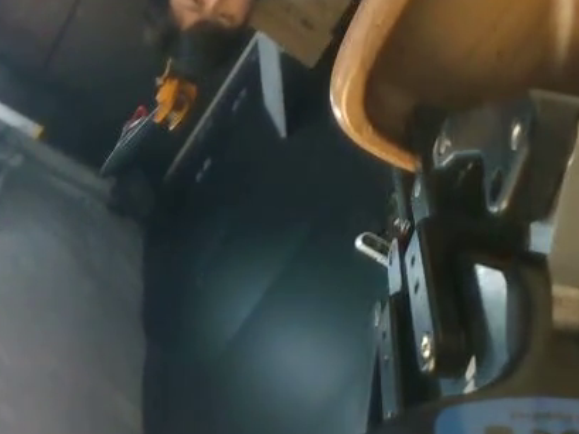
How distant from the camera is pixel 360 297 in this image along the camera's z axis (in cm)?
239.0

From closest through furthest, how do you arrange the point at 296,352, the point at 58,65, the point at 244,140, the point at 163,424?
the point at 296,352, the point at 163,424, the point at 244,140, the point at 58,65

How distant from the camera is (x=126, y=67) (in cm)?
441.4

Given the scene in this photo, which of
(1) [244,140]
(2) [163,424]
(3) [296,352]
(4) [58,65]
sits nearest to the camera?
(3) [296,352]

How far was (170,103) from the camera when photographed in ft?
9.846

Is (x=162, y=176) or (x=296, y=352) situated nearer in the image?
(x=296, y=352)

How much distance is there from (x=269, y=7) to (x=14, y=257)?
145.3cm

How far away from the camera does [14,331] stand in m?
3.134

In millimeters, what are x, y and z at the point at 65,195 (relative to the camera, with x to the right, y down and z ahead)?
(-1113, -103, 4387)

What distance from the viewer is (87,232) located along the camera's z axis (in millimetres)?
4202

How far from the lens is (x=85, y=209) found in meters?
4.406

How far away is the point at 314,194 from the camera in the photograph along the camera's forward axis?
9.889ft

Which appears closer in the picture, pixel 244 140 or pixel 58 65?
pixel 244 140

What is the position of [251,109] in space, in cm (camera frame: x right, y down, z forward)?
(-17.9, -50.6, 410.9)

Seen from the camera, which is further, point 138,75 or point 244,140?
point 138,75

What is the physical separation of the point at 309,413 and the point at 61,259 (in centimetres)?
188.4

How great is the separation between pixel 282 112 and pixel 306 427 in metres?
1.595

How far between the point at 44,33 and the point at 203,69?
2.831 m

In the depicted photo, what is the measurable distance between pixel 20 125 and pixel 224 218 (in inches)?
46.16

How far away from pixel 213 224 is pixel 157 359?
2.177ft

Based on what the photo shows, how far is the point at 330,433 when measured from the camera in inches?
84.46

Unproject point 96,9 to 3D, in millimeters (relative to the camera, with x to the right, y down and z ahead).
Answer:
(-924, -999, 4299)

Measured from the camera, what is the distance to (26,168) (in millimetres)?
4335
